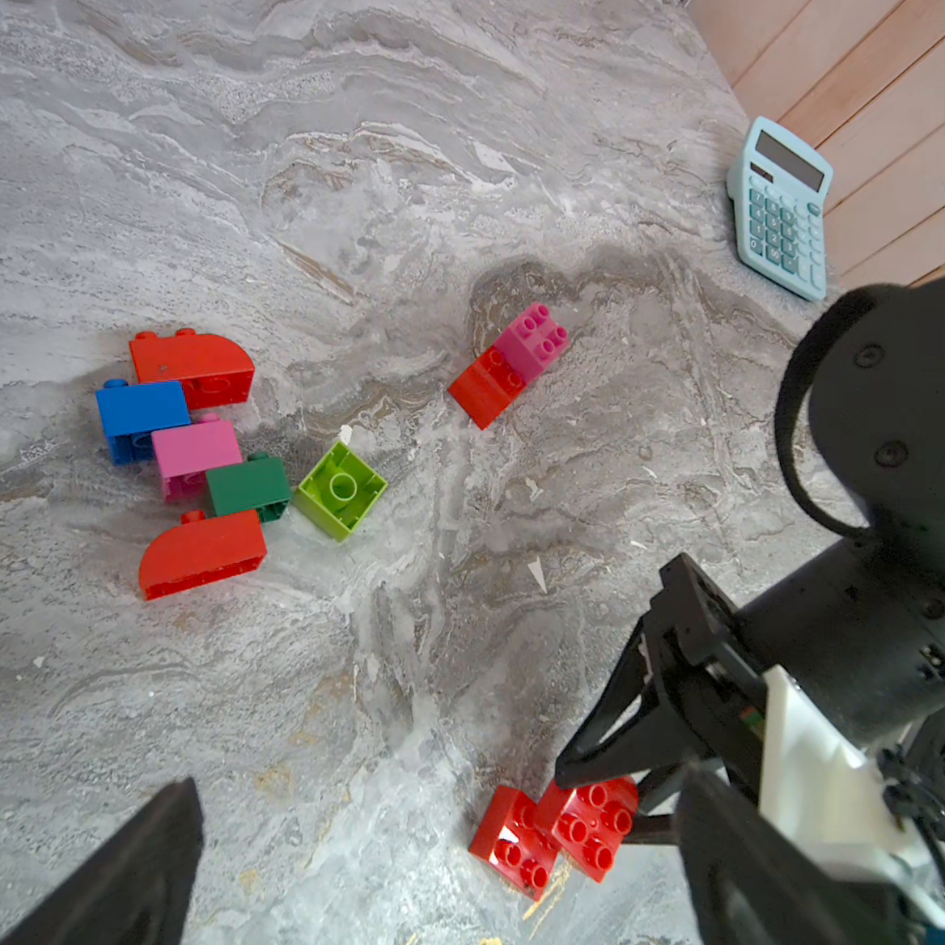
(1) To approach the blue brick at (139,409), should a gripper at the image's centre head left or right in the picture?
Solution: left
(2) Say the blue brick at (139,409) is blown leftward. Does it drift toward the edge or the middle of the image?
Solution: the edge
